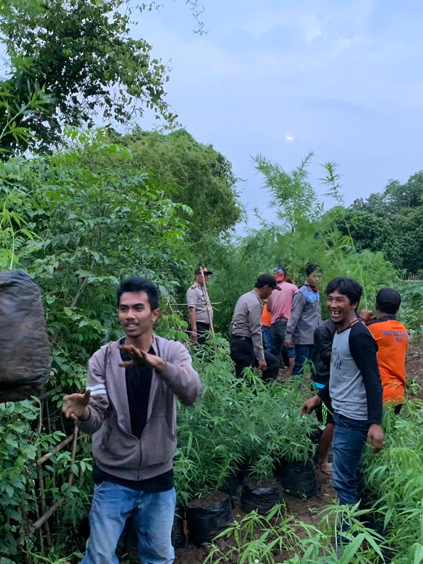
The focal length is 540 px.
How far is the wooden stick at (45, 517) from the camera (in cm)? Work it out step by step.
Edge pixels: (29, 532), (62, 501)
Physical size ≈ 28.5 cm
Size in pixels = √((62 − 29)² + (532 − 501)²) = 45 px
Distance from the camera = focal length × physical size ÷ size in pixels = 540 × 28.5 ÷ 45 = 342.0 cm
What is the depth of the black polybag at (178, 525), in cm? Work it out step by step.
Edge pixels: (177, 508), (179, 548)
Physical size ≈ 29.0 cm
Size in pixels = √((179 − 177)² + (548 − 508)²) = 40 px
Distance from the camera = focal length × physical size ÷ size in pixels = 540 × 29.0 ÷ 40 = 391.5 cm
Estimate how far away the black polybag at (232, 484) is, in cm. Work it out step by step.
Edge pixels: (238, 472), (226, 494)
Physical size ≈ 20.6 cm
Size in pixels = √((238 − 226)² + (494 − 472)²) = 25 px
Distance from the camera = focal length × physical size ÷ size in pixels = 540 × 20.6 ÷ 25 = 445.0 cm
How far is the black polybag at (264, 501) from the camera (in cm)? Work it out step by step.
Edge pixels: (240, 499), (282, 499)
Physical size ≈ 33.9 cm
Size in pixels = 282 − 240 = 42 px
Distance from the camera = focal length × physical size ÷ size in pixels = 540 × 33.9 ÷ 42 = 435.9 cm
